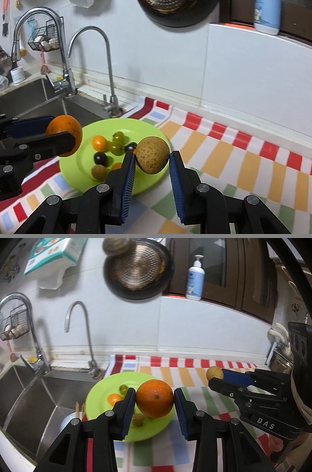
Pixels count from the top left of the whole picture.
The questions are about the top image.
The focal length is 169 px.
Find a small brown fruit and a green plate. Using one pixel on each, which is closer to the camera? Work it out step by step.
Small brown fruit: at (152, 154), depth ≈ 11.2 cm
Green plate: at (73, 169), depth ≈ 27.4 cm
Depths: 11.2 < 27.4
Closer to the camera: small brown fruit
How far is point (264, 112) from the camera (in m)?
0.320
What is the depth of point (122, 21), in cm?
45.0
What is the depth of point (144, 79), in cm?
49.7
